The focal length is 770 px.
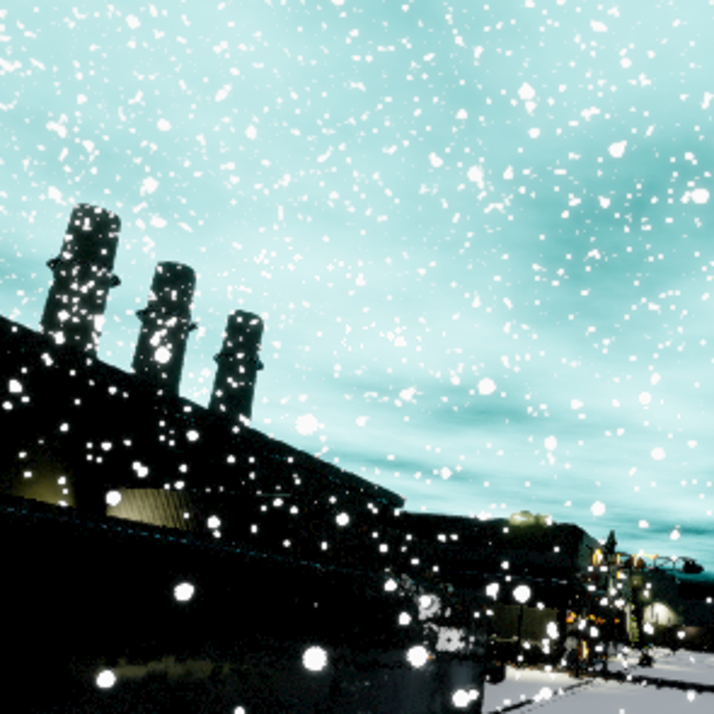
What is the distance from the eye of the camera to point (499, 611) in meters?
53.8

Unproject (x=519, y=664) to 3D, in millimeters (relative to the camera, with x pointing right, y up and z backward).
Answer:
(11231, -21400, -49893)

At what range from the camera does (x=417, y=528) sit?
63706 mm

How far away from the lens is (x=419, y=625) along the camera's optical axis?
13301 millimetres

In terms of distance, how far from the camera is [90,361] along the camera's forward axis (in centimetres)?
2778

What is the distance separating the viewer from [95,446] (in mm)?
30171

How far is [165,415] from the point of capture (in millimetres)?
33540

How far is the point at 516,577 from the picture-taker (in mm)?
57420

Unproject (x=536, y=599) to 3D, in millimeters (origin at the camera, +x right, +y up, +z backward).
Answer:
(14209, -19374, -57417)

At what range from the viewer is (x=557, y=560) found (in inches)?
2272

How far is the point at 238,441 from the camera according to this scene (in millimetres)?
37328
